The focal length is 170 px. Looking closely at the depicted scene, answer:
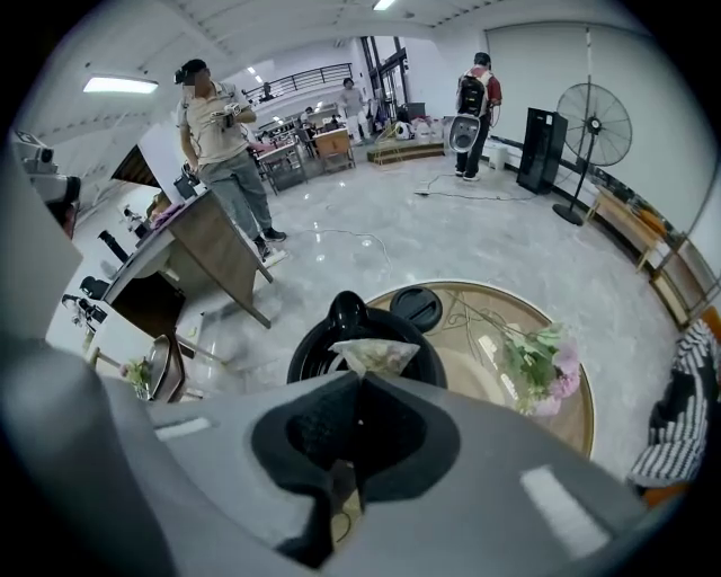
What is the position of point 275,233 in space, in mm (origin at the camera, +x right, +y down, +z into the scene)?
(-880, -544, 1576)

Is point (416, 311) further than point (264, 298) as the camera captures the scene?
No

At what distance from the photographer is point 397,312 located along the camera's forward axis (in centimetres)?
27.8

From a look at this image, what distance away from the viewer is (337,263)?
47.24 inches

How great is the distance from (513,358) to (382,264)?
3.059 ft

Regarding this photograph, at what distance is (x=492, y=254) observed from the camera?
3.184 ft

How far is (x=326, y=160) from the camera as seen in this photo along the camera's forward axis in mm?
2791

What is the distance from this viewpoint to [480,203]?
4.563 feet

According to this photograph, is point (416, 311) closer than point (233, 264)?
Yes

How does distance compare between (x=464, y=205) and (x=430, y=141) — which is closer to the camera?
(x=464, y=205)

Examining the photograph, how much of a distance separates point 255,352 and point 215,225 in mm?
744

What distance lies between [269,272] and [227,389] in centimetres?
92.7

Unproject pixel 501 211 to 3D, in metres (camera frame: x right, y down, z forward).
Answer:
(1.344, -0.726, 1.260)

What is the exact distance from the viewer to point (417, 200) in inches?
62.88

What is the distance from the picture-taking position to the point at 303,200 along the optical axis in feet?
7.332

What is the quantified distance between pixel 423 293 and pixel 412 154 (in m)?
3.651

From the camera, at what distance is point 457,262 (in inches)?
39.02
